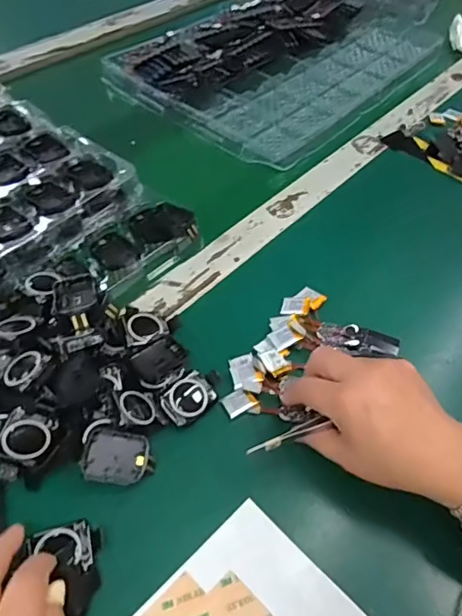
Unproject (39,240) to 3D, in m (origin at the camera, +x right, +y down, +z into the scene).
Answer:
(-0.170, -0.060, 0.467)

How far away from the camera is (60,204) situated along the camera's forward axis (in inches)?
18.80

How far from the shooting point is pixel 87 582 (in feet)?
1.016

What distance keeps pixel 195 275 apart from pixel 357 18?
0.628 metres

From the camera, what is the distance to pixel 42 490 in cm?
35.1

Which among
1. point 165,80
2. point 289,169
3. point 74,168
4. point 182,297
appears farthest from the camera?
point 165,80

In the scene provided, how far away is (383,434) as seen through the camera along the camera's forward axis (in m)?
0.301

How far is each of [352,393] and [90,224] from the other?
0.309 m

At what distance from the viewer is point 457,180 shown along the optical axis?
1.903 feet

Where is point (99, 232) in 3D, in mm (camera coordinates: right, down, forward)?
(-124, -72, 494)

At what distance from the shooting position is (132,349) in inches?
15.98

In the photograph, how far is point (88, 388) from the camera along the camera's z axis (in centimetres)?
37.8

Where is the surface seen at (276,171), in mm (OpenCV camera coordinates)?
(54, -160, 592)

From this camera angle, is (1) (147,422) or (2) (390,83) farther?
(2) (390,83)

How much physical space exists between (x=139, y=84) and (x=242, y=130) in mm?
151

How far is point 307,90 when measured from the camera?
2.321 feet

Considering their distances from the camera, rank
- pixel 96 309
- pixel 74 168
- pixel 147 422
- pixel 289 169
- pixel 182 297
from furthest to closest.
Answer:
pixel 289 169
pixel 74 168
pixel 182 297
pixel 96 309
pixel 147 422

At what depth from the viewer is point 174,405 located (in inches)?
14.79

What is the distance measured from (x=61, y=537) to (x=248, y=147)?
459 mm

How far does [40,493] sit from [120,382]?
0.092 m

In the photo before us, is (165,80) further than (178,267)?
Yes

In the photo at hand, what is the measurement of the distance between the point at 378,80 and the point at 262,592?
69.0 centimetres
